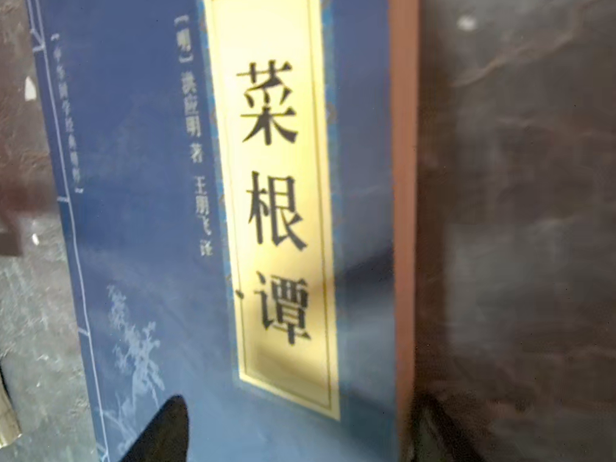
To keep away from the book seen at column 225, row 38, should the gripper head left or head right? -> Right.
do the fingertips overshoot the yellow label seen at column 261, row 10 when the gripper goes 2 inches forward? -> Yes.
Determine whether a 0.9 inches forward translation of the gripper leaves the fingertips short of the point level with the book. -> Yes.
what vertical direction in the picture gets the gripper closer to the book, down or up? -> Up.
